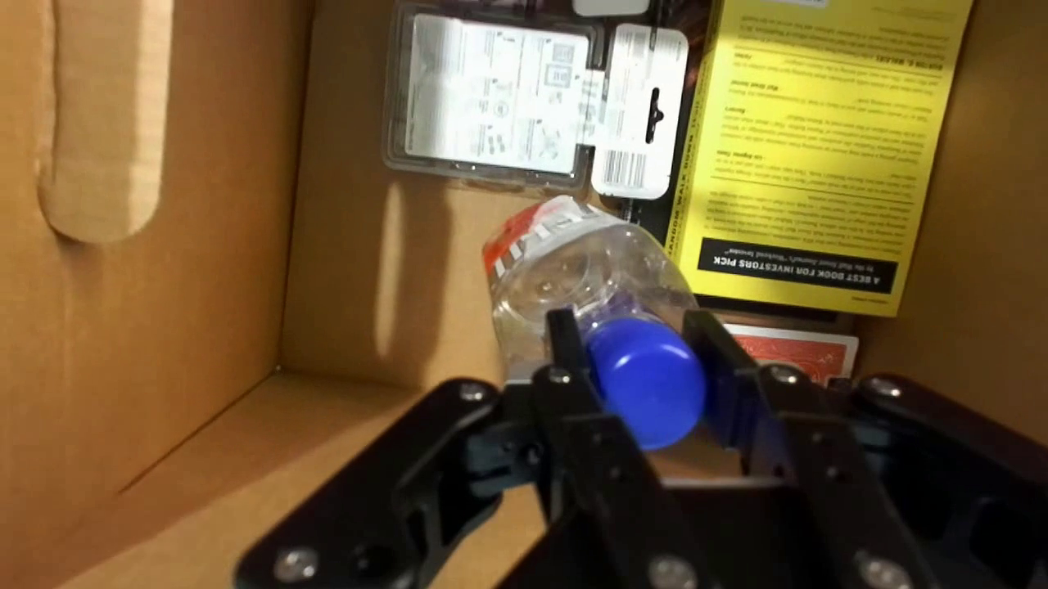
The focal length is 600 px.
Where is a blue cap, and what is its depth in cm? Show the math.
Position in the image: (651, 389)
Edge pixels: (629, 318), (671, 444)
Apparent size = √((671 - 629)² + (444 - 318)²) = 133 px
Physical size ≈ 3.4 cm
Depth = focal length × physical size / apparent size = 600 × 3.4 / 133 = 15.3 cm
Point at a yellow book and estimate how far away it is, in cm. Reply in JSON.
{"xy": [819, 146], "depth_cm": 34.9}
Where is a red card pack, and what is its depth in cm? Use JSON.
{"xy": [807, 352], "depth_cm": 39.4}
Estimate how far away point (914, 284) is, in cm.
35.8
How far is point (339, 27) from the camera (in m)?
0.364
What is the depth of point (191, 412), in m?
0.287
